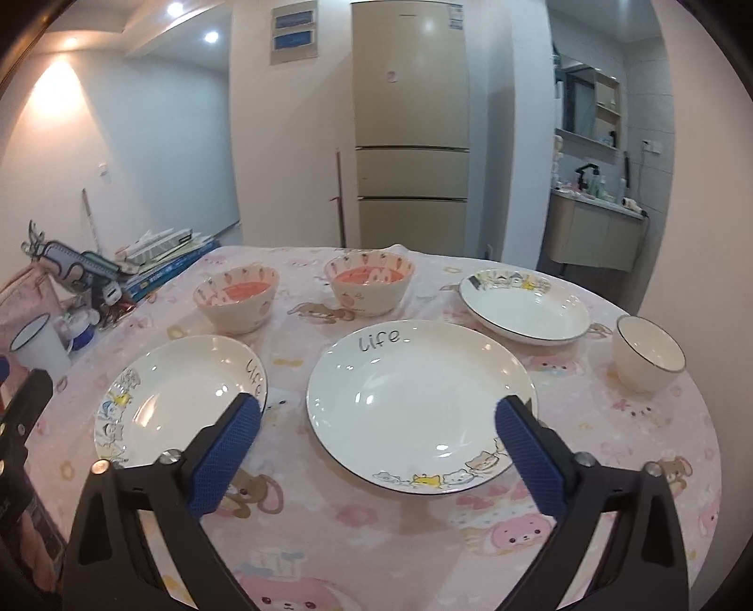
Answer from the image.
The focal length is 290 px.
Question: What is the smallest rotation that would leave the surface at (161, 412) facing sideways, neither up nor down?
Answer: 88°

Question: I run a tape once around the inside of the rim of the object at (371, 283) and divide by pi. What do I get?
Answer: 4 inches

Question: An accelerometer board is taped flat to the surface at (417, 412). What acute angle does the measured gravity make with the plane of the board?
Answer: 89°

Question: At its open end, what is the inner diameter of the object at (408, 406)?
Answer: 7 inches

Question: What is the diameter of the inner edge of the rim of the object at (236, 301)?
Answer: 5 inches

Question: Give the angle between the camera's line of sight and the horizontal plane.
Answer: 31°

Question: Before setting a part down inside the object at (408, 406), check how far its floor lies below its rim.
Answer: 1 inch

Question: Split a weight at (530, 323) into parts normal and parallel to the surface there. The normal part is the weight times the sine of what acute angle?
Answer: 89°

